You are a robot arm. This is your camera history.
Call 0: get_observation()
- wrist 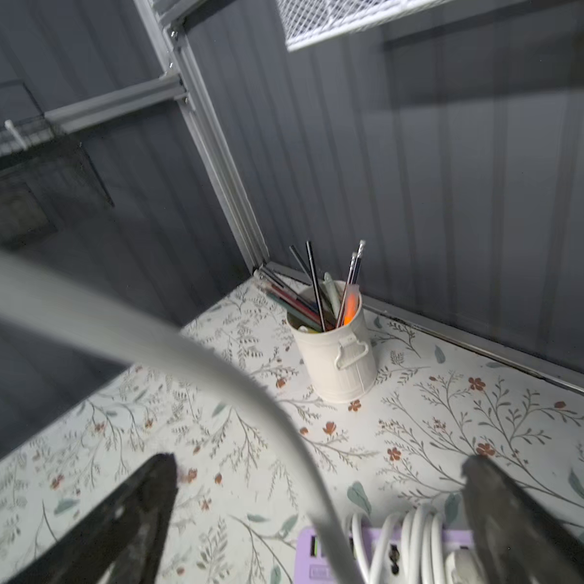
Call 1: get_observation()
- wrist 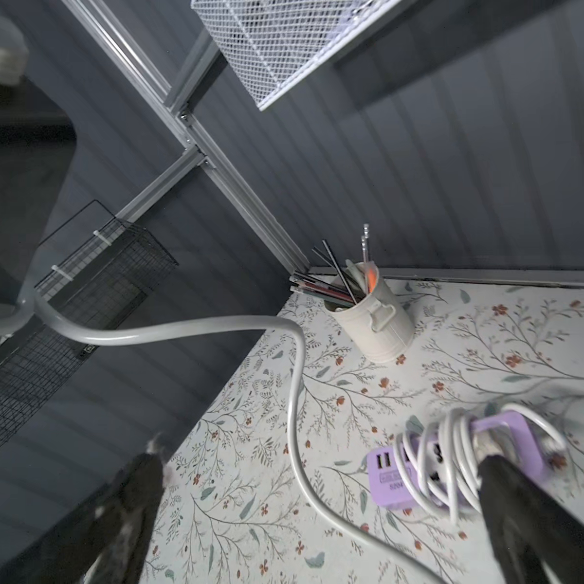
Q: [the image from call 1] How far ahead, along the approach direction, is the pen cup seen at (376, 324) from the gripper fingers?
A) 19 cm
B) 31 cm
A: B
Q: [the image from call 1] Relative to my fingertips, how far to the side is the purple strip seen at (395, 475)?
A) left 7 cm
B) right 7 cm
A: B
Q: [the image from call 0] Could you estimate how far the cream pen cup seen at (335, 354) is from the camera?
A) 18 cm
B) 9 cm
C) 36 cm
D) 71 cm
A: C
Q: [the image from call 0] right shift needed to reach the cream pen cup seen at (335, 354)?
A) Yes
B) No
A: A
